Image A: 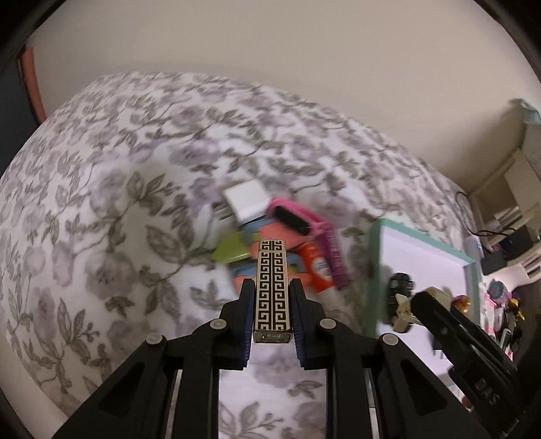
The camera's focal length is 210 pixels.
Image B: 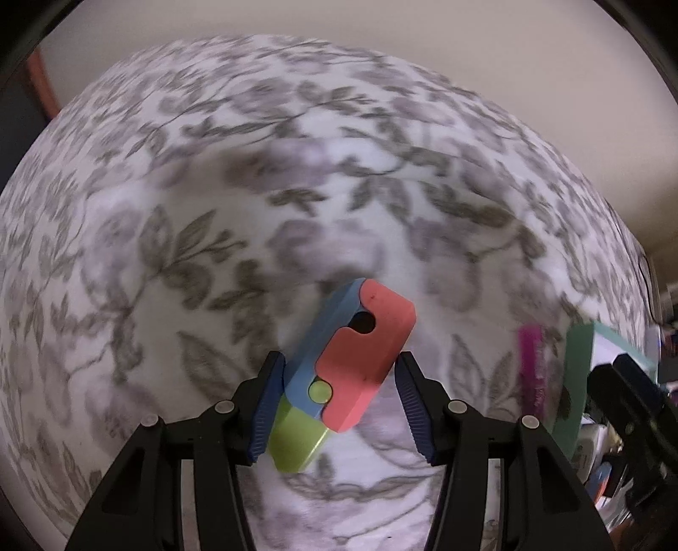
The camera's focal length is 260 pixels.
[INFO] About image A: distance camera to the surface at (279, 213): 212mm.
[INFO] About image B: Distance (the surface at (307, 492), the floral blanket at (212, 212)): 173mm.
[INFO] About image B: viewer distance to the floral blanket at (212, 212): 145mm.
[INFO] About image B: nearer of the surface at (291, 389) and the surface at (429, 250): The surface at (291, 389).
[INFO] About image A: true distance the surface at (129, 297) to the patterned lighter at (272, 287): 159mm.
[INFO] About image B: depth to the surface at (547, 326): 155mm.
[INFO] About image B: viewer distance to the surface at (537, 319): 155mm.
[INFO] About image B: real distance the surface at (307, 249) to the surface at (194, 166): 105mm.
